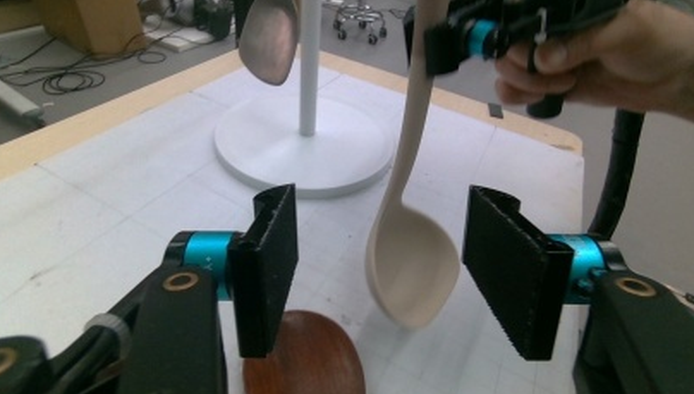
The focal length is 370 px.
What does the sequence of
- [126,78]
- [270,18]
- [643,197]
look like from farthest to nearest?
[126,78], [643,197], [270,18]

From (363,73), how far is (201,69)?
26.1cm

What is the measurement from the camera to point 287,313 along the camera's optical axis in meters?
0.260

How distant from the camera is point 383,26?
102.09 inches

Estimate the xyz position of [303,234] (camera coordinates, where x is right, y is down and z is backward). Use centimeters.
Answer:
(-3.9, 3.4, -33.6)

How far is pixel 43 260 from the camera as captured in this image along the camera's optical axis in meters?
0.286

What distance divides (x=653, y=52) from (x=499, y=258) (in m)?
0.206

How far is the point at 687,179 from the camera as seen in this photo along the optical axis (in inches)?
65.45

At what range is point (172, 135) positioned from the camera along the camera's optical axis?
423mm

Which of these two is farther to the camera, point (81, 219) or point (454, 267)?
point (81, 219)

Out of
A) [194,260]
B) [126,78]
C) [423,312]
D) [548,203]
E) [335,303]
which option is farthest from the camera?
[126,78]

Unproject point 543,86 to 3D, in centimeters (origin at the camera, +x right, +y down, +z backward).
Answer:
(12.0, -6.7, -22.7)

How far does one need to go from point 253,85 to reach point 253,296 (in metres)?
0.506

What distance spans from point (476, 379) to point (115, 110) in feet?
1.631

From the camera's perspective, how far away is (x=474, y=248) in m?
0.099

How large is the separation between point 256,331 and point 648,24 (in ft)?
0.823

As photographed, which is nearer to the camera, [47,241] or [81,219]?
[47,241]

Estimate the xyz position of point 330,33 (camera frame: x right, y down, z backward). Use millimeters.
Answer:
(-108, -1079, -2455)

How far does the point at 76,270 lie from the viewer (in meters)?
0.282

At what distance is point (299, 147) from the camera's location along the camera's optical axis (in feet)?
1.368

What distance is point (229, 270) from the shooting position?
0.075m

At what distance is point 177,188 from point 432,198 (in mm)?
256

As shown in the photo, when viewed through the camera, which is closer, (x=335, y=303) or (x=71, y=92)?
(x=335, y=303)
